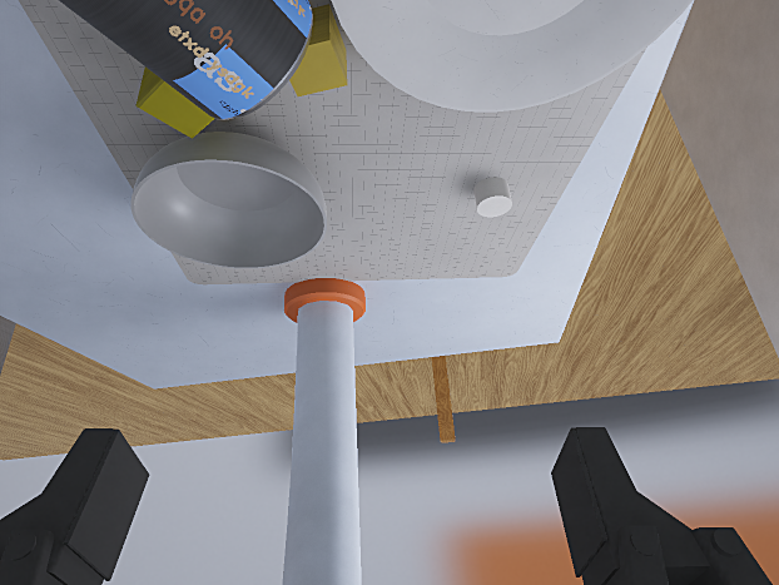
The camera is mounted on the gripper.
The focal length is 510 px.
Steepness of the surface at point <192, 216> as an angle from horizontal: 49°
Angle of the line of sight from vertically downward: 63°
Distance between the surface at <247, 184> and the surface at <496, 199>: 19.3cm
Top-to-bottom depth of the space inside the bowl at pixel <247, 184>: 4.1cm
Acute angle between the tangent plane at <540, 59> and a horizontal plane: 24°
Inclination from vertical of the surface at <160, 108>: 90°
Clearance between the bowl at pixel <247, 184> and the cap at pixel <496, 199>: 12.1cm
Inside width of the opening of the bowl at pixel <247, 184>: 12.6cm
